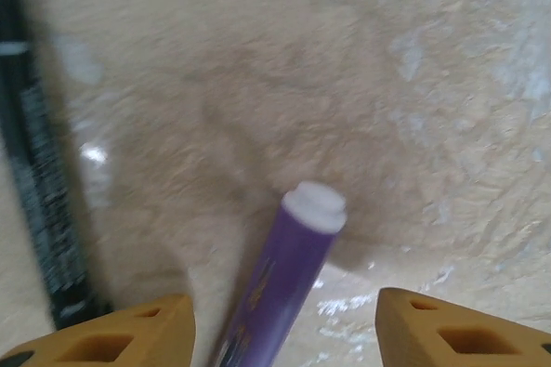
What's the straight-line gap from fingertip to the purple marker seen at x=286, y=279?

0.014 m

